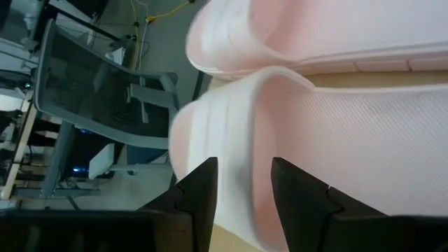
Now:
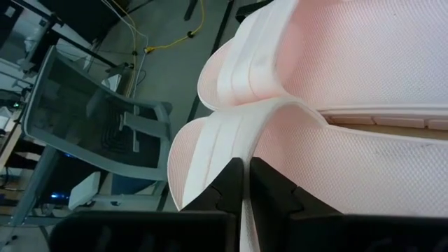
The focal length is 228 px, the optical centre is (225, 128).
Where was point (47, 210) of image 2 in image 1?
[71, 183]
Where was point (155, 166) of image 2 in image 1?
[166, 135]
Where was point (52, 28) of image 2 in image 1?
[49, 2]
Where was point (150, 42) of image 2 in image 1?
[151, 11]
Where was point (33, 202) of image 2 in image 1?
[58, 176]
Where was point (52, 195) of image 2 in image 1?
[74, 169]
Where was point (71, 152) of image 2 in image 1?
[85, 126]
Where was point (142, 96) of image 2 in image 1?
[148, 68]
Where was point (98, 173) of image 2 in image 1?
[112, 145]
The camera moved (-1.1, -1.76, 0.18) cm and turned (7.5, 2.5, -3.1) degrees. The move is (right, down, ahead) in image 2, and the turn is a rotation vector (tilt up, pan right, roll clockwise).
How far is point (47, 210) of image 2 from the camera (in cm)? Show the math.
In image 1: (71, 183)
Lens distortion: small
Without the rotation = (71, 183) rotated by (-7.5, -2.5, 3.1) degrees = (46, 209)
Shift in x = 46 - 47 = -1 px, too small to triangulate
Estimated depth ~ 233.4 cm
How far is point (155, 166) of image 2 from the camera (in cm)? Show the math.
In image 1: (166, 135)
Lens distortion: small
Without the rotation = (166, 135) rotated by (-7.5, -2.5, 3.1) degrees = (153, 162)
Shift in y = 162 - 166 = -4 px, too small to triangulate
Estimated depth ~ 113.7 cm
